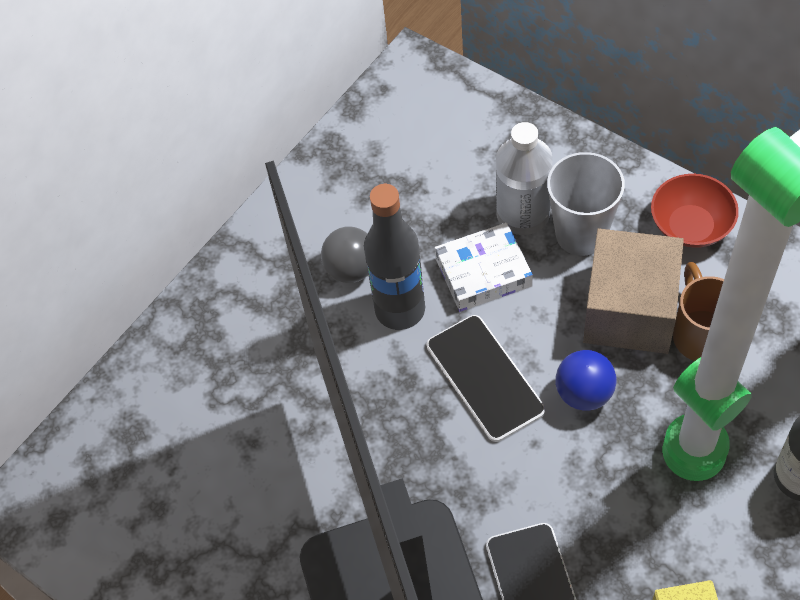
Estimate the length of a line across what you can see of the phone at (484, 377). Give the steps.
Real size ≈ 7.3 cm
Edge pixels: (459, 395), (511, 360)
Size in pixels = √((511 - 459)² + (395 - 360)²) = 63 px
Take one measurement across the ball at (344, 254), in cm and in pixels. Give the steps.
Real size ≈ 6.4 cm
Edge pixels: (344, 227), (344, 282)
Size in pixels = 282 - 227 = 55 px
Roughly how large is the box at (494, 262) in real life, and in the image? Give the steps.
Real size ≈ 9.6 cm
Edge pixels: (445, 280), (521, 253)
Size in pixels = √((521 - 445)² + (280 - 253)²) = 81 px
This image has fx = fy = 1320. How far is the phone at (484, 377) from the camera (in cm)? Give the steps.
Depth = focal length × real size / size in pixels = 1320 × 7.3 / 63 = 153.0 cm
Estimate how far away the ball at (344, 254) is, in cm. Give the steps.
Depth = focal length × real size / size in pixels = 1320 × 6.4 / 55 = 153.6 cm
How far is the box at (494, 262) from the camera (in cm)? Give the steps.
Depth = focal length × real size / size in pixels = 1320 × 9.6 / 81 = 156.4 cm
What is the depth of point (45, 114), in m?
1.318
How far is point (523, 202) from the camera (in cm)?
153.3
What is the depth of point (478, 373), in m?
1.493
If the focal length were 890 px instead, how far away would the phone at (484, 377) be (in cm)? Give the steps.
Depth = focal length × real size / size in pixels = 890 × 7.3 / 63 = 103.1 cm
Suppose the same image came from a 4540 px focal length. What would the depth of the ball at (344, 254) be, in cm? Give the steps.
Depth = focal length × real size / size in pixels = 4540 × 6.4 / 55 = 528.3 cm
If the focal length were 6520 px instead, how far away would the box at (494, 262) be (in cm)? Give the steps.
Depth = focal length × real size / size in pixels = 6520 × 9.6 / 81 = 772.7 cm
